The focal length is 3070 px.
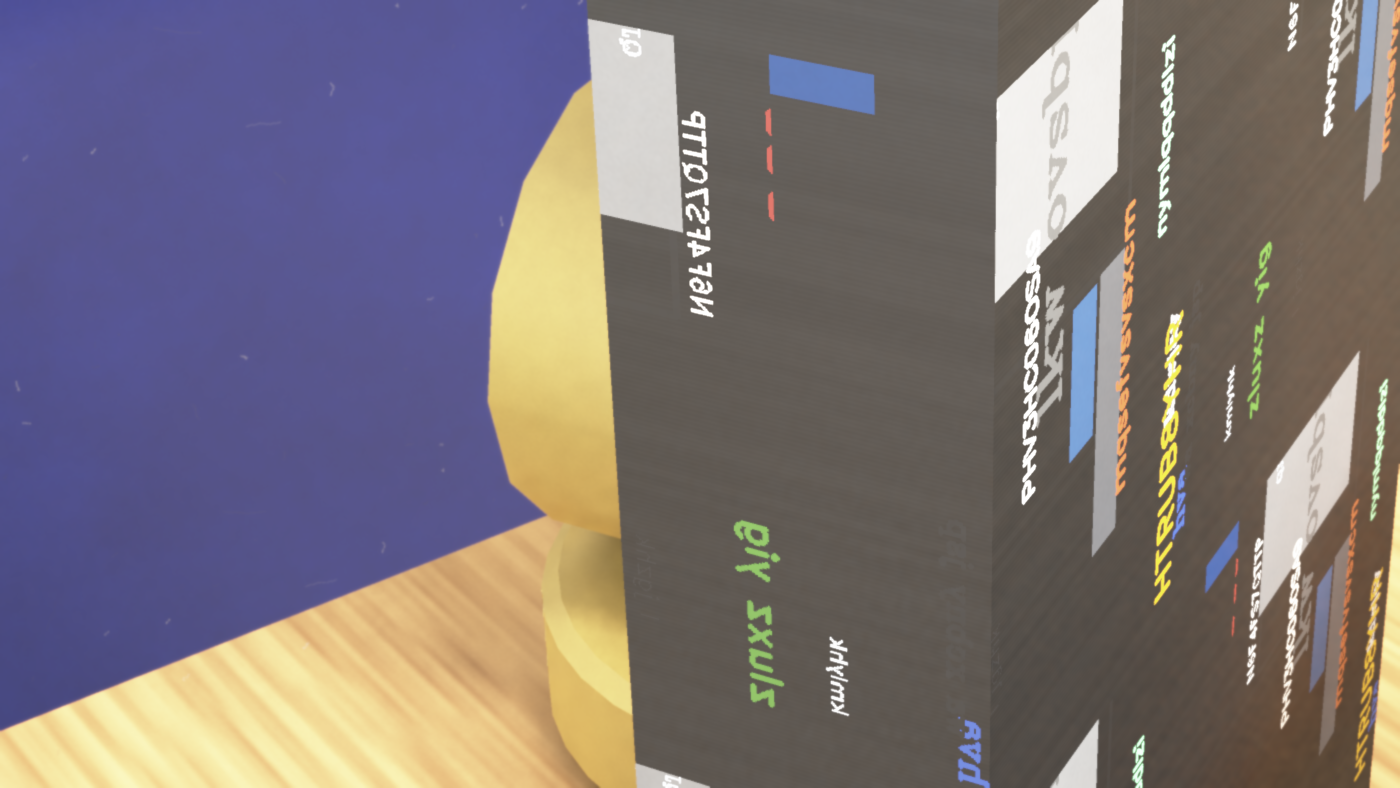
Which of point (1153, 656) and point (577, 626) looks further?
point (577, 626)

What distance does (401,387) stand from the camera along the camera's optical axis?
102.2 centimetres

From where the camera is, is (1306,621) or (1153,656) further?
(1306,621)

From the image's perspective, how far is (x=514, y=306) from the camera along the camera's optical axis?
0.64 meters

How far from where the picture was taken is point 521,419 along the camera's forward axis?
64.3cm

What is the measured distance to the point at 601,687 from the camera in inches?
25.82

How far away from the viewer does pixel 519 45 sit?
992 mm

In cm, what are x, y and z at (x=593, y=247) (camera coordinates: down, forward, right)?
(-3.0, 62.8, -2.2)

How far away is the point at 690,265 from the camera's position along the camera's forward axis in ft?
1.27

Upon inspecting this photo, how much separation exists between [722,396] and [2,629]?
24.54 inches

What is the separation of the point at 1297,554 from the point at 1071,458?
12.7 cm

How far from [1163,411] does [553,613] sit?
0.874ft

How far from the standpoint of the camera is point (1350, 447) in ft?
1.75

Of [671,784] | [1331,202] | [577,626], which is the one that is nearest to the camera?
[671,784]

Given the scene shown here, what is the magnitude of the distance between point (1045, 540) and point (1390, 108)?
0.14 m

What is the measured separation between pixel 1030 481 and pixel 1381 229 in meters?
0.15

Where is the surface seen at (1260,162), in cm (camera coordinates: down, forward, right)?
(-3.4, 44.9, 8.2)

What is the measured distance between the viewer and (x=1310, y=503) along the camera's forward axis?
519 millimetres

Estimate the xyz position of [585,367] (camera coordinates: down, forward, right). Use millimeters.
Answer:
(-5, 630, -23)

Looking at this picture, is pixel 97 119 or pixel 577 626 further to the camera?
pixel 97 119

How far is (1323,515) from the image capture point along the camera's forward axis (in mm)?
528

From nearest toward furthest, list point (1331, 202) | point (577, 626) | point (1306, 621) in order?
point (1331, 202), point (1306, 621), point (577, 626)

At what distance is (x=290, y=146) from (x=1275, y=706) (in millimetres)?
503
